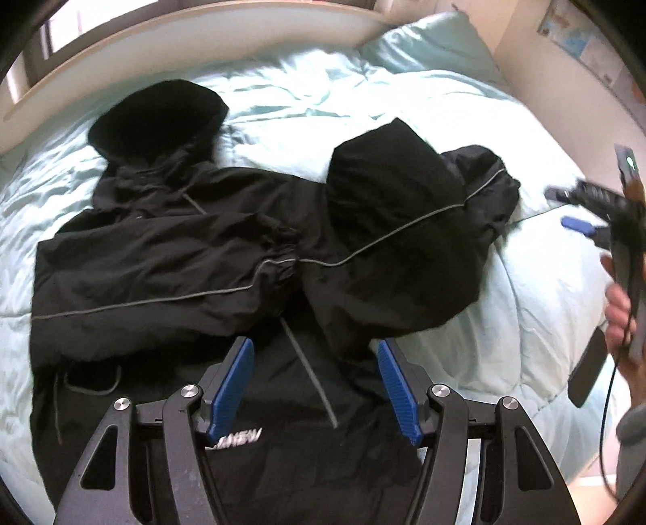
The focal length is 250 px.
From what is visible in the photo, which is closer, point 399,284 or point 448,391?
point 448,391

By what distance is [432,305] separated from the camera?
0.784 ft

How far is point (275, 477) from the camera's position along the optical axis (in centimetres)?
18.1

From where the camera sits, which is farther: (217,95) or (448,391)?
(217,95)

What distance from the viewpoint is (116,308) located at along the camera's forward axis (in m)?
0.215

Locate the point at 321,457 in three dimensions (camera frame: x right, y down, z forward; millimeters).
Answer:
(2, 181, 198)

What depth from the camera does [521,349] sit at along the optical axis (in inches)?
10.99

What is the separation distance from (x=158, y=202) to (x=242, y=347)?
0.326 m

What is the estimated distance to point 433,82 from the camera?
424 millimetres

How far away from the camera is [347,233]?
1.004ft

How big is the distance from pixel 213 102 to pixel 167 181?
15.5cm

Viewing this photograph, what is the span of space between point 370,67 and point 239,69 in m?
0.368

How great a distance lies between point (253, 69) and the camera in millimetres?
476

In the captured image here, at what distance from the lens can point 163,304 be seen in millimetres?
238

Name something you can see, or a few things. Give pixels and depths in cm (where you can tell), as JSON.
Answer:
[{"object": "pale blue duvet", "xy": [545, 291]}, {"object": "black hooded jacket", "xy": [226, 259], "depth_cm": 29.2}]

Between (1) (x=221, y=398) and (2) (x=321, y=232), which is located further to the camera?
(2) (x=321, y=232)

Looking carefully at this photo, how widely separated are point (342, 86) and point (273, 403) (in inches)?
26.36

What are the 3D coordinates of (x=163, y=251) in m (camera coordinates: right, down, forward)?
(-0.198, -0.028, 0.274)
